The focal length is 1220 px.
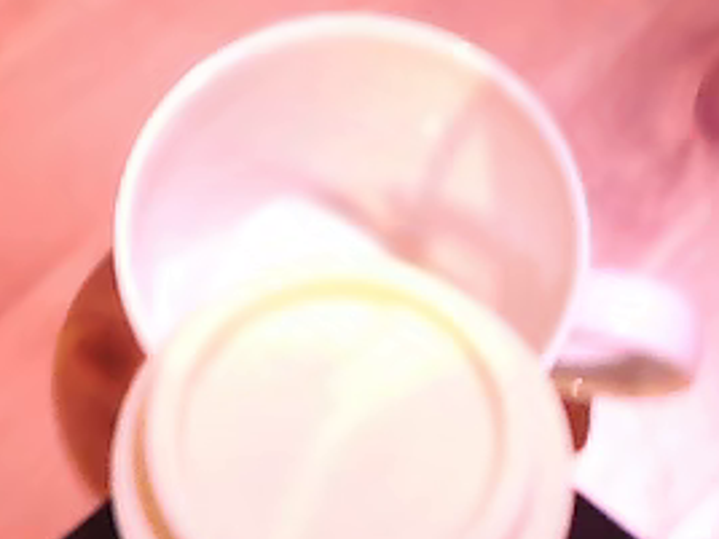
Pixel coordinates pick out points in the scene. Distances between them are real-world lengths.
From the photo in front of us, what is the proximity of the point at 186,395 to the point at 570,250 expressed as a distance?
0.138 meters

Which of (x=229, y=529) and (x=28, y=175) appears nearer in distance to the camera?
(x=229, y=529)

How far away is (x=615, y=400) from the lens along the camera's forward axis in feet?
0.928

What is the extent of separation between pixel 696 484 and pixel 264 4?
0.153 metres

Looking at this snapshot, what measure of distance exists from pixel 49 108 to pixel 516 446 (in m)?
0.229

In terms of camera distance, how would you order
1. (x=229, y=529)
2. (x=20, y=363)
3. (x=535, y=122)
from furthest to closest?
(x=20, y=363) > (x=535, y=122) > (x=229, y=529)

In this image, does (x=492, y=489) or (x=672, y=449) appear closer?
(x=492, y=489)

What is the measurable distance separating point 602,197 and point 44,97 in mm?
138

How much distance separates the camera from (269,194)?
0.272 metres

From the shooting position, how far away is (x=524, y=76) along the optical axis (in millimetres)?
305

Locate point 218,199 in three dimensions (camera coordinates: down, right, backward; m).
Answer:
(-0.015, -0.030, -0.259)

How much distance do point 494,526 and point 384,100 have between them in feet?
0.539

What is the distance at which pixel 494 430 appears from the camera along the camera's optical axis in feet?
0.285

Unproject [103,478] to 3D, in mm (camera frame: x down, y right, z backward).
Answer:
(46, -56, -268)

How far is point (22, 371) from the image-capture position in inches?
10.76

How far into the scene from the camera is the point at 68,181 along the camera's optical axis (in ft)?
0.941

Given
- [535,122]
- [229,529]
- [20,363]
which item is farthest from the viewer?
[20,363]

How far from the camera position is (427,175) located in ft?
0.829

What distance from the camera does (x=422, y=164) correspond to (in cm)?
25.1

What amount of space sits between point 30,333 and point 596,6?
0.533ft

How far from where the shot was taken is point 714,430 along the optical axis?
0.929ft

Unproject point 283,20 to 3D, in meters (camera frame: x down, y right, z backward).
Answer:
(-0.063, -0.019, -0.304)

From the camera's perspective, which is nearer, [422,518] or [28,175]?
[422,518]
